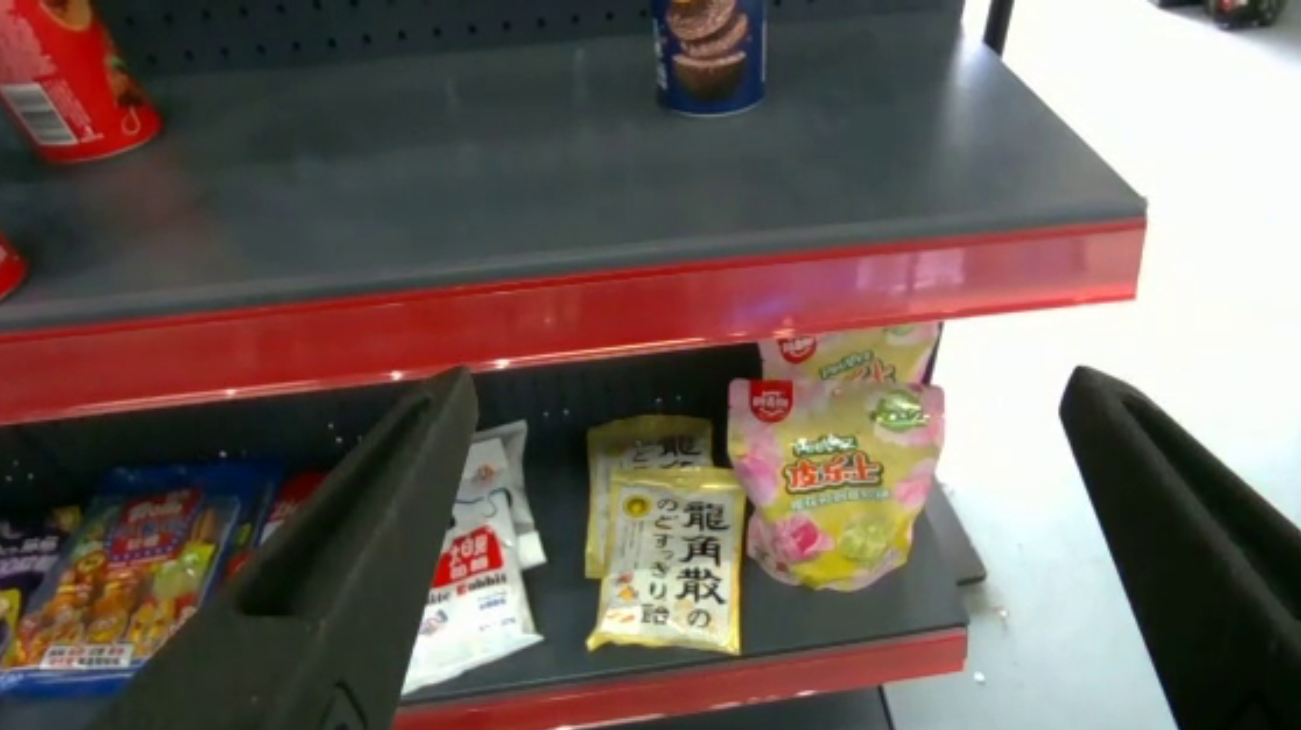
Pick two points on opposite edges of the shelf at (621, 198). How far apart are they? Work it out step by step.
Actual size ~ 53.0 cm
Edges: (29, 256), (1094, 153)
Size in pixels = sqrt((1094 - 29)**2 + (256 - 153)**2) = 1070 px
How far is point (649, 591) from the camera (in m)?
0.69
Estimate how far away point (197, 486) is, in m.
0.77
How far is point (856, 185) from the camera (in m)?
0.38
